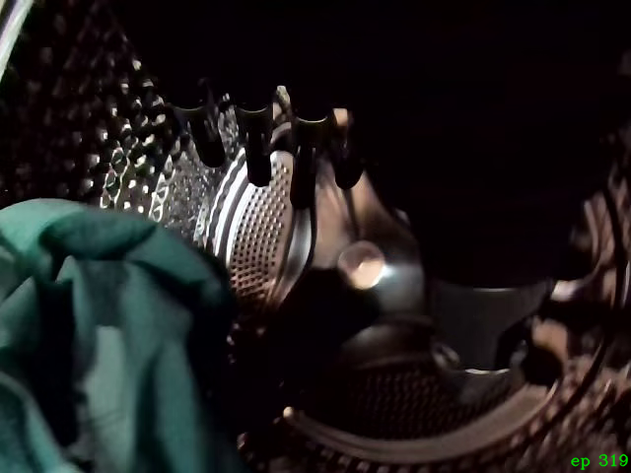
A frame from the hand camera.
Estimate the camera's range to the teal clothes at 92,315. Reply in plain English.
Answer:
4.5 in, roughly.
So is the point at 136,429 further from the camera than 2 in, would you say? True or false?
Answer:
true
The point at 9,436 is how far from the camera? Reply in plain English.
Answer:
It's 3.5 in away.
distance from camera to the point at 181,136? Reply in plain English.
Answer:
It's 14.4 in away.
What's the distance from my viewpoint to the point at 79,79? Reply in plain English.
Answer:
Approximately 8.8 in.
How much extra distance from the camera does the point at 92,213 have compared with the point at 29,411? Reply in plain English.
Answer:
Around 1.4 in, I think.
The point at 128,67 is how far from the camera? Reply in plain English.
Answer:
It's about 10.1 in away.
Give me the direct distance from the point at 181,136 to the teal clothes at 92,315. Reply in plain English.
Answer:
Somewhere around 12.3 in.
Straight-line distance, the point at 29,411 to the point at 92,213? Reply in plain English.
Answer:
Just about 3.0 in.
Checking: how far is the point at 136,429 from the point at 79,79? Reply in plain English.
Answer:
Roughly 10.0 in in a straight line.
